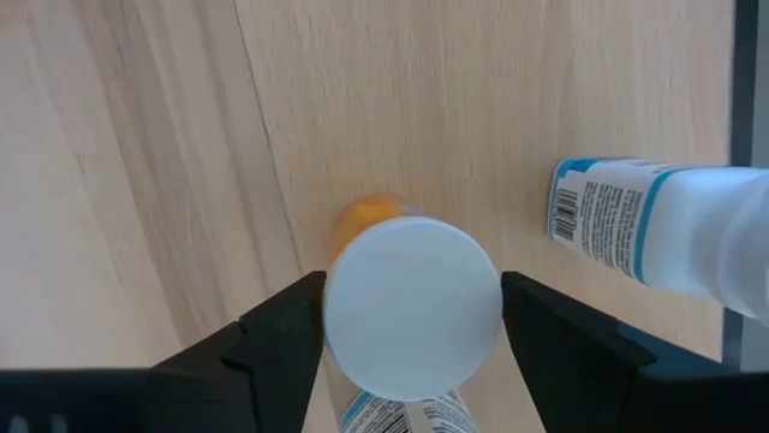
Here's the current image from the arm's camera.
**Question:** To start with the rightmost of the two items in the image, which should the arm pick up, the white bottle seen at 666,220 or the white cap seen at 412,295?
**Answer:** The white bottle.

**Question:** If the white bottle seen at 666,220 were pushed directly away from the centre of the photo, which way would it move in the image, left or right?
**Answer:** Right.

